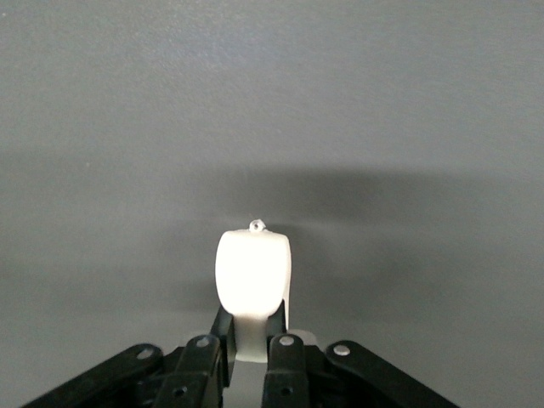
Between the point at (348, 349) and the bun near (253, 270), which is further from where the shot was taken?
bun near (253, 270)
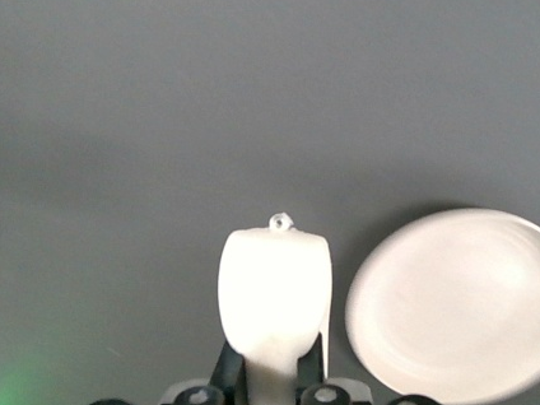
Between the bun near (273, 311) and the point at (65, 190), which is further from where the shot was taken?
point at (65, 190)
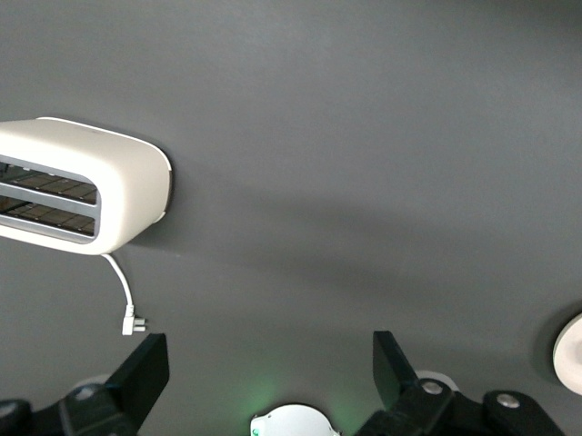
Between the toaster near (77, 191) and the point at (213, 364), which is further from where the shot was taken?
point at (213, 364)
